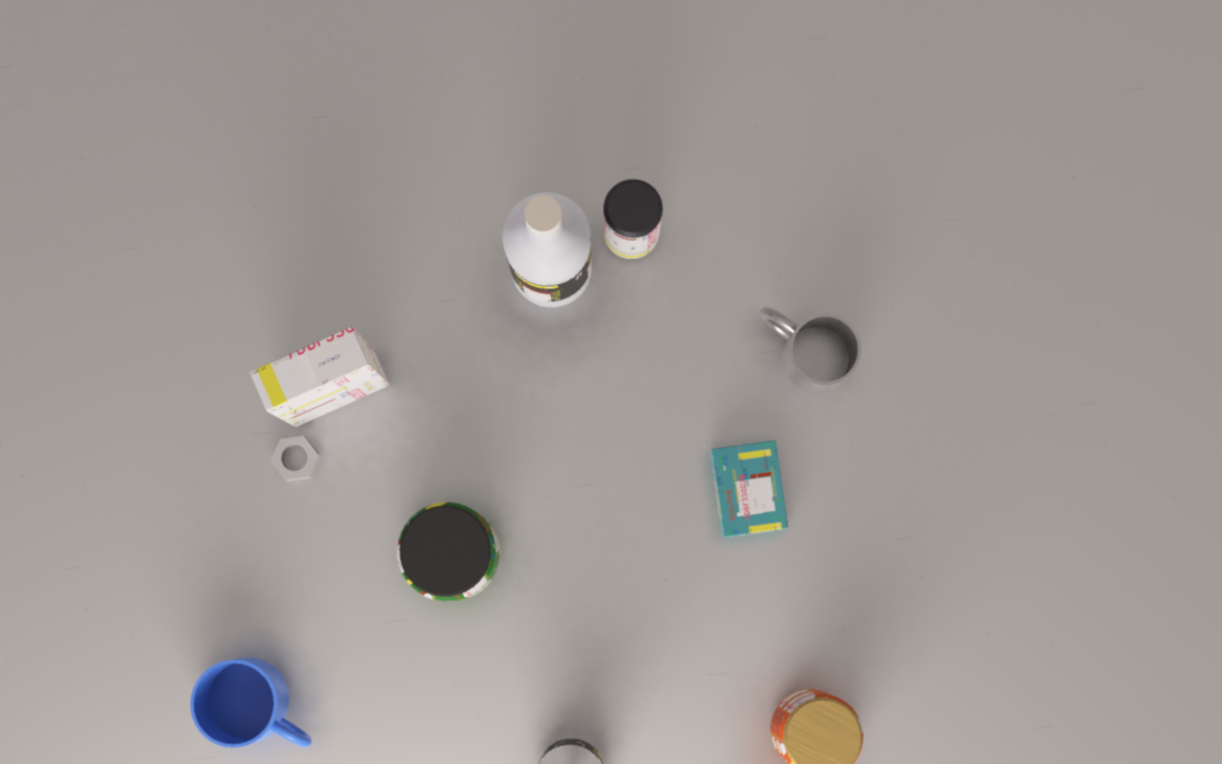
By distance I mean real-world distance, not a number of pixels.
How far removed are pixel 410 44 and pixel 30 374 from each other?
47.5cm

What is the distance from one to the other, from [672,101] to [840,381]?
1.061 feet

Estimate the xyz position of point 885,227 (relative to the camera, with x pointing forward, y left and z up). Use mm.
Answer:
(2126, -260, 146)

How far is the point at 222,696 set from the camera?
6.820ft

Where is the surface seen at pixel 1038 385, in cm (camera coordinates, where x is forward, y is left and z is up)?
(211.2, -40.2, -0.3)

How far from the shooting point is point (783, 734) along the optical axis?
77.35 inches

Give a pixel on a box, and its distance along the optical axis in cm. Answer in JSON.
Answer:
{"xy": [748, 489], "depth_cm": 206.8}

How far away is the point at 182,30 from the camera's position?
2142 millimetres

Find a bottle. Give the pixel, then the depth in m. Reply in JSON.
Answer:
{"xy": [548, 248], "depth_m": 1.889}

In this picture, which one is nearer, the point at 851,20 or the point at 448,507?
the point at 448,507

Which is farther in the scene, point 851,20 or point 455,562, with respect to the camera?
point 851,20

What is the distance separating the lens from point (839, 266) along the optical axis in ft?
6.96

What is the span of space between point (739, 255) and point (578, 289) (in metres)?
0.16

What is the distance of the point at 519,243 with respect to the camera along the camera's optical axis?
6.247 ft

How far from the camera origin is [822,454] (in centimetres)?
210.6

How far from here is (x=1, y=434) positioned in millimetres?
2105

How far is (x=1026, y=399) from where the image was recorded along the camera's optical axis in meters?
2.11

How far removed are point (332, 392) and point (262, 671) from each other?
258 millimetres
